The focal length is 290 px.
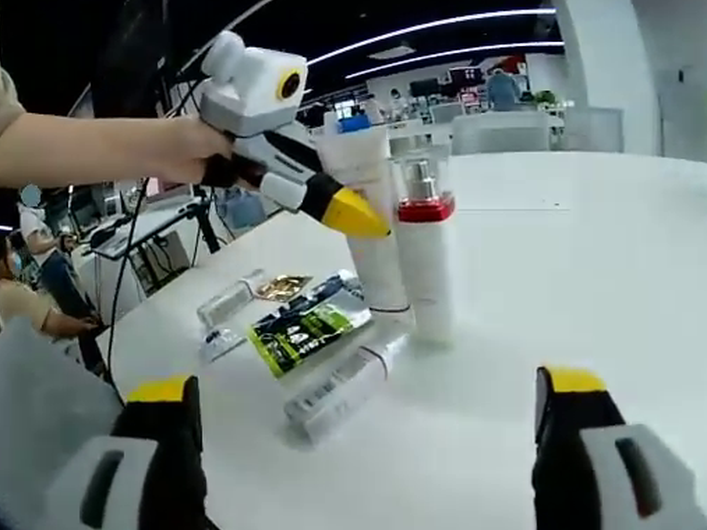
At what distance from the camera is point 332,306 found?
0.341 meters

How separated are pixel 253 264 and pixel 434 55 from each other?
574.4 cm

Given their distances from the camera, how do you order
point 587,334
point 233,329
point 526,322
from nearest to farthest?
point 587,334
point 526,322
point 233,329

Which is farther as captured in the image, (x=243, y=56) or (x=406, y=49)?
(x=406, y=49)

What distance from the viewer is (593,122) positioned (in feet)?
3.719

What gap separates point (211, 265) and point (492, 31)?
19.546ft

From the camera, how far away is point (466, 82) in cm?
389.0

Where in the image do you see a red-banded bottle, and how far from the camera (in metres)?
(426, 261), 0.209 metres

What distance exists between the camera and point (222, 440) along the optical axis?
0.200 metres

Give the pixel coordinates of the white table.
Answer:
(649, 275)

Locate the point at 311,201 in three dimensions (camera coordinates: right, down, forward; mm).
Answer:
(-30, -45, 203)

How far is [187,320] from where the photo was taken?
1.307 ft

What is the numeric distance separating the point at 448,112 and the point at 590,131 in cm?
206.5

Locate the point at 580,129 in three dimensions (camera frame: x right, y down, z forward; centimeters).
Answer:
(135.8, -79.5, 121.6)

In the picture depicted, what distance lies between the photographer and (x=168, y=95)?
614 mm

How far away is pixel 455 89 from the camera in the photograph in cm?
406.5

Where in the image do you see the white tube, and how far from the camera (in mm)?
[378,269], 244 mm

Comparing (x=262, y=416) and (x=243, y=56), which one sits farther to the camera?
(x=262, y=416)

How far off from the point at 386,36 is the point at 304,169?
5147 mm

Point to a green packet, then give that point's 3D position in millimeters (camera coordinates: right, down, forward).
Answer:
(294, 331), at (-65, 74, 316)

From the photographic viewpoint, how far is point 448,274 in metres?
0.211
